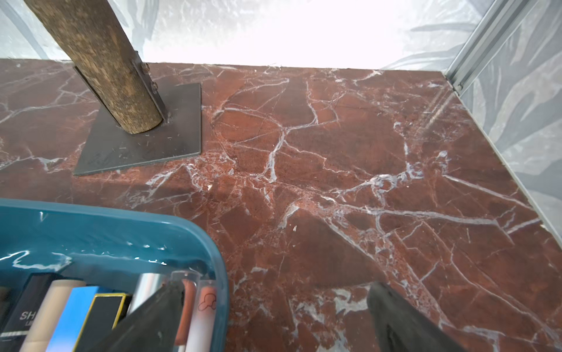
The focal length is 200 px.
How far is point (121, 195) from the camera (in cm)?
21.6
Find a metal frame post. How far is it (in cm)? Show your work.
Pixel: (486, 40)
Edges: (475, 29), (499, 48)
Size in pixels = sqrt((499 - 475)^2 + (48 - 29)^2) = 31 px
Actual size: about 4.6 cm
Distance = focal length * actual size / size in pixels = 200 * 4.6 / 31 = 29.7 cm
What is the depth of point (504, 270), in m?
0.175
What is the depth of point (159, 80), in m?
0.330
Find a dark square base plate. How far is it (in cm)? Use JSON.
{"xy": [170, 131], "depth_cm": 26.2}
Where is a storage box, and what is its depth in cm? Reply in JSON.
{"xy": [106, 237], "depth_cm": 15.9}
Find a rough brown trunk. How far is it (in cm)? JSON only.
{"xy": [100, 61], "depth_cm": 18.7}
